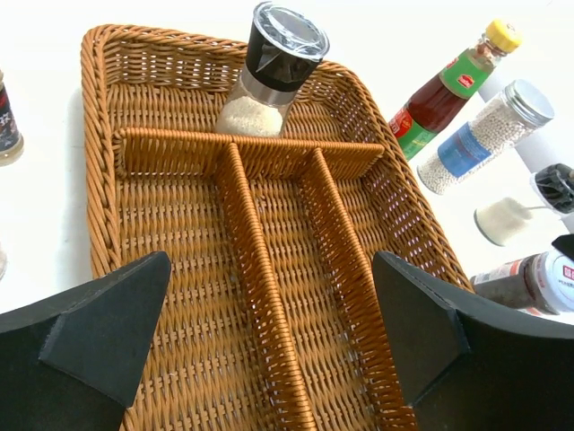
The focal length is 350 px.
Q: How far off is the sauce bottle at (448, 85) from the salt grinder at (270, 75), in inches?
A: My estimate is 8 in.
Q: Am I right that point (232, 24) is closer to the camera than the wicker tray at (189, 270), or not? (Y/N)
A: N
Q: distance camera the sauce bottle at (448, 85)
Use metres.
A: Roughly 0.34 m.
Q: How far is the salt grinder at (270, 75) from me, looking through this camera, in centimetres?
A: Around 26 cm.
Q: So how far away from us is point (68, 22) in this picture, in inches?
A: Estimated at 14 in.
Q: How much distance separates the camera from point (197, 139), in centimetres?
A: Depth: 27 cm.
